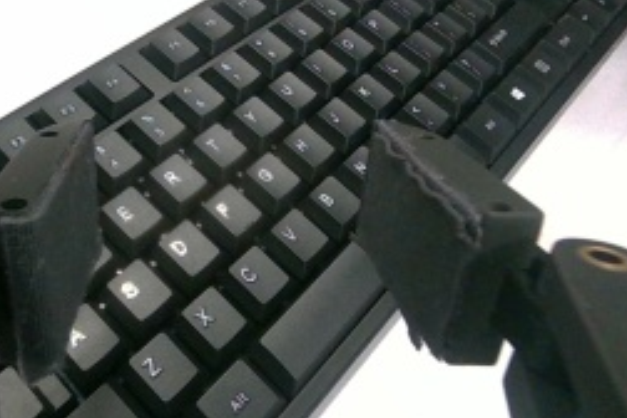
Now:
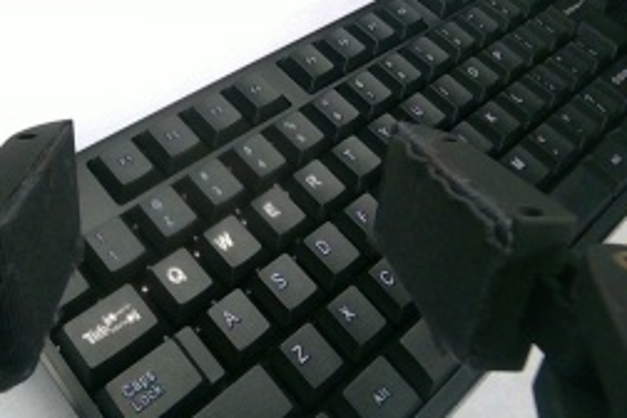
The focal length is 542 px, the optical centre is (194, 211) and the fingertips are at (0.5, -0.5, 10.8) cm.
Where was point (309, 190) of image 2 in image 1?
[168, 188]
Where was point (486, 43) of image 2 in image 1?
[362, 13]
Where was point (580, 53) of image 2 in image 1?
[459, 16]
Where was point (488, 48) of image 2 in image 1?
[364, 18]
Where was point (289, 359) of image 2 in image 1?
[140, 374]
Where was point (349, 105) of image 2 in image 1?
[214, 91]
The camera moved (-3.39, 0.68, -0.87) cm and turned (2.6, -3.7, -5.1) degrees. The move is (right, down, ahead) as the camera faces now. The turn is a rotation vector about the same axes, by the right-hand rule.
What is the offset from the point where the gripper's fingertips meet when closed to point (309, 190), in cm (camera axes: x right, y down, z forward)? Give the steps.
Same point in image 1: (168, 188)
Lens distortion: small
Corrected for the turn = (168, 188) rotated by (-2.6, 3.7, 5.1) degrees = (204, 212)
Shift in x = 204 − 309 = -105 px
Pixels from centre = 204 − 194 = 10 px
Depth = (focal length × move right − pixels from centre × move ahead) / shift = (542 × (-3.39) − 10 × (-0.87)) / (-105) = (-1837.38 − (-8.7)) / (-105) = -1828.68 / (-105) = 17.4 cm
Right of the camera = (x − centre x) × depth / focal length = (309 − 194) × 17.4 / 542 = 3.7 cm
Down from the camera = (y − centre y) × depth / focal length = (190 − 211) × 17.4 / 542 = -0.7 cm
From the fingertips = (right, down, depth) − fingertips = (3.7, -0.7, 17.4) − (0.5, -0.5, 10.8) = (3.2, -0.2, 6.6) cm
Would the fingertips close on that exact spot? no
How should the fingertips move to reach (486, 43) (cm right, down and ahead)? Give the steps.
Same point in image 1: (362, 13)
Lens distortion: small
Corrected for the turn = (362, 13) rotated by (-2.6, 3.7, 5.1) degrees = (414, 53)
Shift in x = 414 − 486 = -72 px
Pixels from centre = 414 − 194 = 220 px
Depth = (focal length × move right − pixels from centre × move ahead) / shift = (542 × (-3.39) − 220 × (-0.87)) / (-72) = (-1837.38 − (-191.4)) / (-72) = -1645.98 / (-72) = 22.9 cm
Right of the camera ≈ 12.5 cm
Down from the camera ≈ -7.2 cm
From the fingertips = (right, down, depth) − fingertips = (12.5, -7.2, 22.9) − (0.5, -0.5, 10.8) = (12.0, -6.7, 12.1) cm
Would the fingertips close on that exact spot? no
